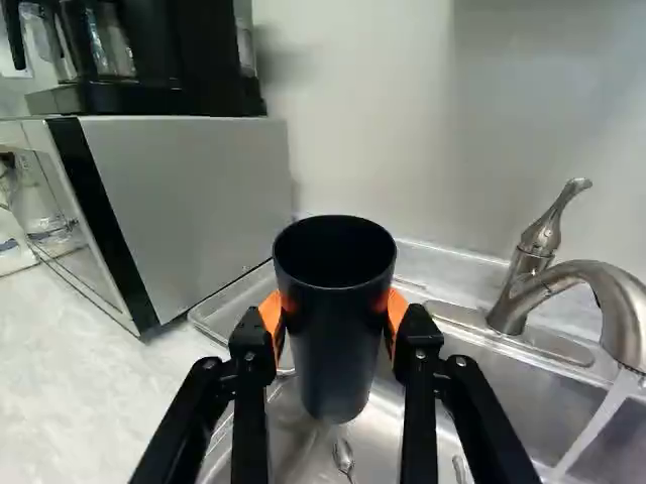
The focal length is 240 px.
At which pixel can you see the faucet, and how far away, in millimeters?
(575, 277), 257 millimeters

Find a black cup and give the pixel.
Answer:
(335, 348)

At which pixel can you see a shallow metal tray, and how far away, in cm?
(214, 310), 44.8 cm

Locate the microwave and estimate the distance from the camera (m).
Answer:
(197, 202), 0.378 m

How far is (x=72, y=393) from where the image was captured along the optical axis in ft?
1.006

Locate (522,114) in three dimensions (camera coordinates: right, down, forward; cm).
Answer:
(30.2, -21.8, 37.8)

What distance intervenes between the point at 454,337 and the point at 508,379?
10.3cm

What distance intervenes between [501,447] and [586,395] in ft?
1.429

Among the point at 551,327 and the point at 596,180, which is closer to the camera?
the point at 596,180

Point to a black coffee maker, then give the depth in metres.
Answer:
(142, 51), 0.337 metres

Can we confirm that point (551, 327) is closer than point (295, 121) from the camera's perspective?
Yes

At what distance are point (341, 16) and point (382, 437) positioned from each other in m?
0.792

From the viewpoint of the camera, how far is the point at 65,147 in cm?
23.5

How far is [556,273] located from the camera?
28.2 cm

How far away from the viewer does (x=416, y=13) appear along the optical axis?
1.279 ft

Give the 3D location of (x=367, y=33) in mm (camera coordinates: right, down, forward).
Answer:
(65, -396, 434)

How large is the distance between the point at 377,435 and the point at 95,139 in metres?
0.613

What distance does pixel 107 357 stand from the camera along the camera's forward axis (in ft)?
1.178

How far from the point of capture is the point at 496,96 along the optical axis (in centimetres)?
38.4

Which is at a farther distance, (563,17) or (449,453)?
(449,453)

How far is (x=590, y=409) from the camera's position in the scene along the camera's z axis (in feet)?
1.133

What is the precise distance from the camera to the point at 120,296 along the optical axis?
1.053 ft
